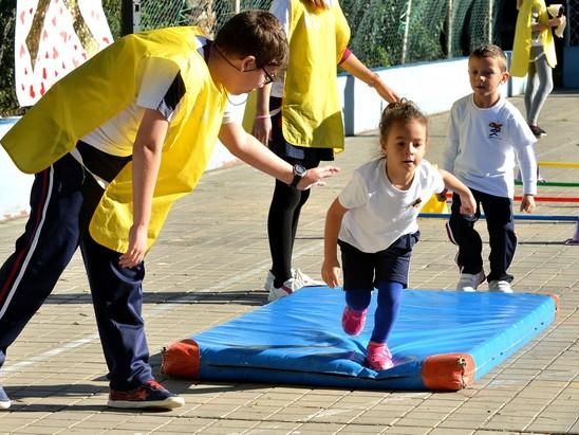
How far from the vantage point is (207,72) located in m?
5.68

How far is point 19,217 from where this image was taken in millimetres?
11815

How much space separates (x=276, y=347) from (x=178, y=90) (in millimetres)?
1524

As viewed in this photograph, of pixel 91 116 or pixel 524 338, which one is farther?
pixel 524 338

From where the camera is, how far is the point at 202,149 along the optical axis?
5759 mm

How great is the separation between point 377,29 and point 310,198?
301 inches

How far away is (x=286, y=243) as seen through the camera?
27.4 feet

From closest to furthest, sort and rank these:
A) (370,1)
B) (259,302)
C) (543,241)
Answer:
(259,302)
(543,241)
(370,1)

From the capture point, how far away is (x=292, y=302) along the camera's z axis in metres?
7.72

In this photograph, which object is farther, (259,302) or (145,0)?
(145,0)

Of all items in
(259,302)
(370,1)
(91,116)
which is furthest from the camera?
(370,1)

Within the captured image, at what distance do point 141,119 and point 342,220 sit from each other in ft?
4.12

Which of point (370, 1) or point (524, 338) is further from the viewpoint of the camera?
point (370, 1)

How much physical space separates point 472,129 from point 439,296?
41.7 inches

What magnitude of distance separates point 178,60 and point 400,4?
15460mm

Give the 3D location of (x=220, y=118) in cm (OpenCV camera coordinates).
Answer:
(-27, -39, 579)

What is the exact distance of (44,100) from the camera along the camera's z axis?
19.1ft

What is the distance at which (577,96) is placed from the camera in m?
24.0

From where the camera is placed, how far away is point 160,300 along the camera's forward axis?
8423 millimetres

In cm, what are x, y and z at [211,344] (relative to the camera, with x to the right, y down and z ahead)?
(-35, 57, 656)

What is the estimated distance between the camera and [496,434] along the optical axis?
18.0 ft

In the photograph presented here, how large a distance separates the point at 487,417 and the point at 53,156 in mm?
1990

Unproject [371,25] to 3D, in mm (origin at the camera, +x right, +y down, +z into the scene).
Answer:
(1110, -2592, 19762)
